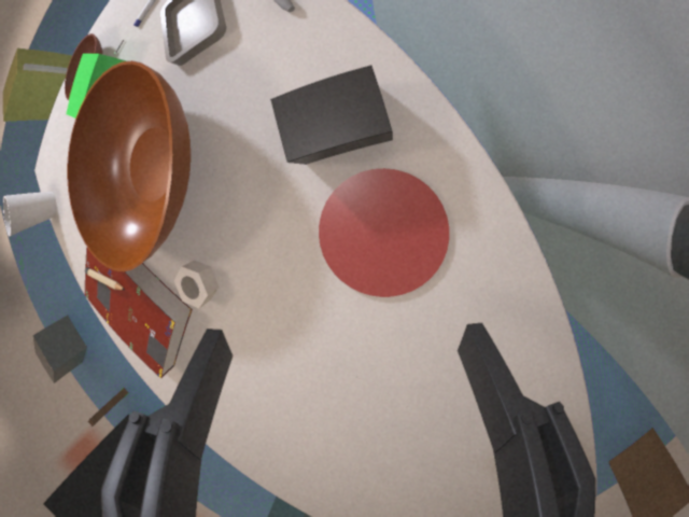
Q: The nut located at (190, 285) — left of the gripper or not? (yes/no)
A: yes
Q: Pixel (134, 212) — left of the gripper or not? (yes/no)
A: yes
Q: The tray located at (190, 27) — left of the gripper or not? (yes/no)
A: yes
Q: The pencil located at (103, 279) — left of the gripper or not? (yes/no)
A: yes
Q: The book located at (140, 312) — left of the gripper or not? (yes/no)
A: yes
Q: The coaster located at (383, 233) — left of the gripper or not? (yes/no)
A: no
